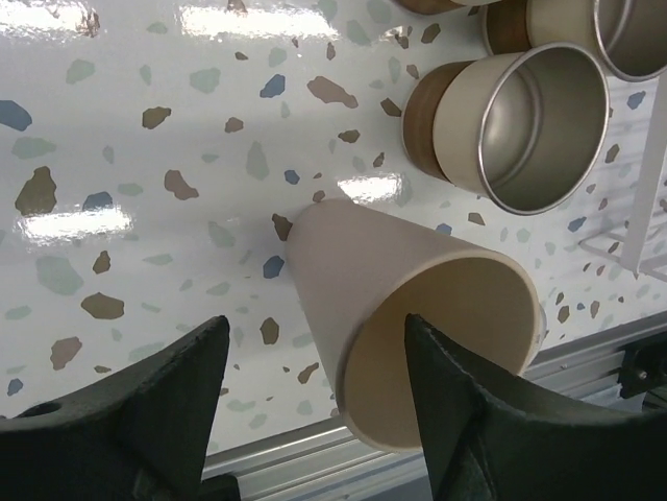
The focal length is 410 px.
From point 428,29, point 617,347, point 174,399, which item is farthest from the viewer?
point 617,347

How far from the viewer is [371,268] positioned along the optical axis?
0.464 feet

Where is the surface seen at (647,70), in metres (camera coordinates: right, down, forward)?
(0.154, -0.092, 0.201)

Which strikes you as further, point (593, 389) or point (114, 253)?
point (593, 389)

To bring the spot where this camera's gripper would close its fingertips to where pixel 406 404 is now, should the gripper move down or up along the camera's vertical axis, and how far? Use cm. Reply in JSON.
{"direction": "down", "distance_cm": 4.1}

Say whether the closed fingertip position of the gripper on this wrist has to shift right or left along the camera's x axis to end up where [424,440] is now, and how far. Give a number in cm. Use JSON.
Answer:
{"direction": "right", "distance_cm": 3.2}

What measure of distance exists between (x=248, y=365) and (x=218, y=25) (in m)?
0.20

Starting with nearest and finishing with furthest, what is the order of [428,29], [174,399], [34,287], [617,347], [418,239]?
[174,399] < [418,239] < [34,287] < [428,29] < [617,347]

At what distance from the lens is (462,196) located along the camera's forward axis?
28.5 centimetres

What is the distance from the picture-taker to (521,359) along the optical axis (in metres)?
0.17

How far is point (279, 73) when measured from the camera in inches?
8.40

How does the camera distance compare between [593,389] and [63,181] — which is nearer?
[63,181]

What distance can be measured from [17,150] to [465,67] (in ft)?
0.72

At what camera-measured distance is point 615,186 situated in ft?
1.10

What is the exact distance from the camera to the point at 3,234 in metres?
0.19

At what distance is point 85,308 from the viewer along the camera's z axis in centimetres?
22.0

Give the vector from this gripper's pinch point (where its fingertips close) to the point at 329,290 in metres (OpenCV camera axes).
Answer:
(0.004, -0.010, 0.006)

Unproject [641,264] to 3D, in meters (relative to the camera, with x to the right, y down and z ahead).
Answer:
(0.232, 0.008, 0.309)

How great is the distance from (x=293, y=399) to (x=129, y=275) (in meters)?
0.14

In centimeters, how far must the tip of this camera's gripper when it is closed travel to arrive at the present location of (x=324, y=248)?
4.2

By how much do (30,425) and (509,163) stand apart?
249mm

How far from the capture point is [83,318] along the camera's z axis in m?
0.22

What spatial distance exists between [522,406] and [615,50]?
0.812 ft

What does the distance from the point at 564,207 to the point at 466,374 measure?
28.7 cm

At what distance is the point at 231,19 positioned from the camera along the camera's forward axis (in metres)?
0.20

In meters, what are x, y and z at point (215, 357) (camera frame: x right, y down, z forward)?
(-0.039, 0.032, 0.127)
